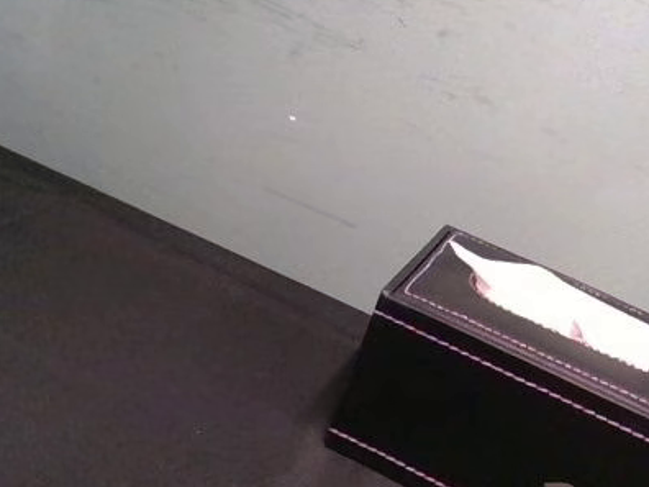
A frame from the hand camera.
The box at (x=577, y=446) closer than pixel (x=166, y=46)?
[A] Yes [B] No
=> [A]
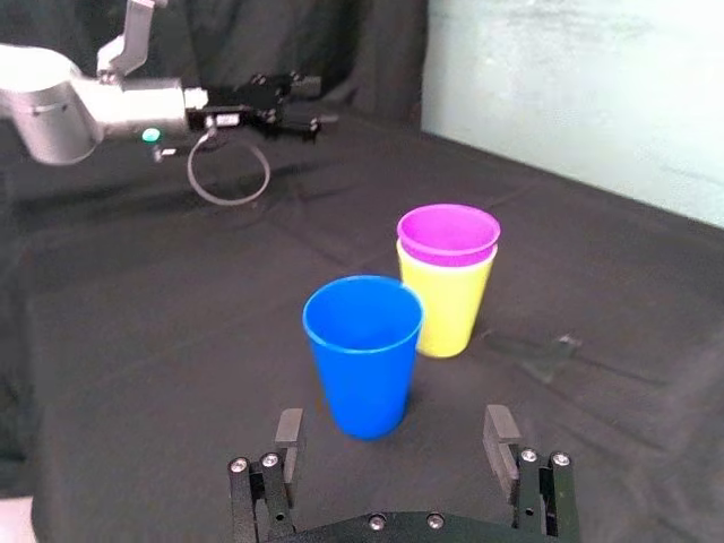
The yellow-green cup at (x=447, y=307) closer than pixel (x=52, y=120)?
[A] Yes [B] No
=> [A]
